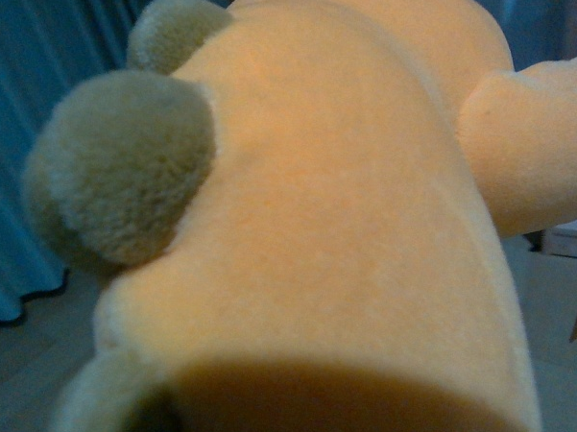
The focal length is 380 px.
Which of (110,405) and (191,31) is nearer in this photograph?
(110,405)

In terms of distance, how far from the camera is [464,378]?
2.14 inches

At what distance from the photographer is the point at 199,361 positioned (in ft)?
0.157

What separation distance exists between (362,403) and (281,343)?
0.013m

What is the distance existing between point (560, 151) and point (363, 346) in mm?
88

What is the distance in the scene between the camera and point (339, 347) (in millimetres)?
49

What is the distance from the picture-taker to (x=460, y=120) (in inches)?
4.09

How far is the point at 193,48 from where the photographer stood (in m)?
0.078

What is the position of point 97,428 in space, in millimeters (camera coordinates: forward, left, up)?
(44, 23, -25)

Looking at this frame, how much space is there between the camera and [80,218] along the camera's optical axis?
4.9cm

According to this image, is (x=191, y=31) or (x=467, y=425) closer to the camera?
(x=467, y=425)

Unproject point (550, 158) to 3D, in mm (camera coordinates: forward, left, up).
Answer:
(102, -70, 15)

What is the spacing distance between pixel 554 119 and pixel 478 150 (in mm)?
22

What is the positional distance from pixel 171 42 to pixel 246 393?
0.220 ft

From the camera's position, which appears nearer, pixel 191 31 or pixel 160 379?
pixel 160 379

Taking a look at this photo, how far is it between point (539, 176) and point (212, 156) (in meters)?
0.090

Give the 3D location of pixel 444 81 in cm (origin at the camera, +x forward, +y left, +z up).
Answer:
(10.3, -4.2, 3.7)

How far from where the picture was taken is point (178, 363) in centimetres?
4.8

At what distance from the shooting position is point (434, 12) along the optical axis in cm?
11.0

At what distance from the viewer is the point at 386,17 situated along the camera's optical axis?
4.15 inches

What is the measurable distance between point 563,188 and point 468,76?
4.1cm
